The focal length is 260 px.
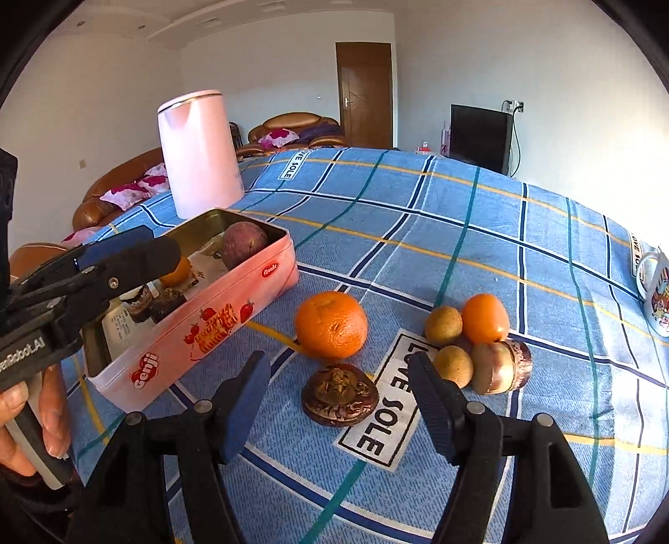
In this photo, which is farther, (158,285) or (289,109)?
(289,109)

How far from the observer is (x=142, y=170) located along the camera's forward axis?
203.3 cm

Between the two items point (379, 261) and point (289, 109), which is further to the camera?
point (289, 109)

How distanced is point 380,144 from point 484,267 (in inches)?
174.94

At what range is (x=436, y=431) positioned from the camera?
2.96 inches

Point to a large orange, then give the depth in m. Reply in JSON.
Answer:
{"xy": [331, 325], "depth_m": 0.150}

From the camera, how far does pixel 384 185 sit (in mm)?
353

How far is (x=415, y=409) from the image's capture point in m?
0.14

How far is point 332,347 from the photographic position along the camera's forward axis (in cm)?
15.0

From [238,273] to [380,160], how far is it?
1.023 feet

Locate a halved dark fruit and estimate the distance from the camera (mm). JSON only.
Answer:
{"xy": [502, 368], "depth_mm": 118}

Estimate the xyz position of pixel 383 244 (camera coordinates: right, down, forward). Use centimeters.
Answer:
(4.9, -4.8, 27.1)

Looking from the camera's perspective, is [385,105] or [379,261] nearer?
[379,261]

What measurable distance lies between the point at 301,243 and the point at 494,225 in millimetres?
243

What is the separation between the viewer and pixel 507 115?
94.5 cm

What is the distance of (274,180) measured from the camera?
0.44 metres

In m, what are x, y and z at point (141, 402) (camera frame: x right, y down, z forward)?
(-0.141, 0.082, 0.131)

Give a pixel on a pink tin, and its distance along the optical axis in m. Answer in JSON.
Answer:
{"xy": [201, 331], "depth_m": 0.163}

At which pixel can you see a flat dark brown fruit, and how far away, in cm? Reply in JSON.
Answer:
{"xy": [340, 396], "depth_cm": 12.4}

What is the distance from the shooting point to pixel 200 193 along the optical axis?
14.35 inches

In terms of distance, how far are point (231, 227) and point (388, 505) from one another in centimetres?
24.0
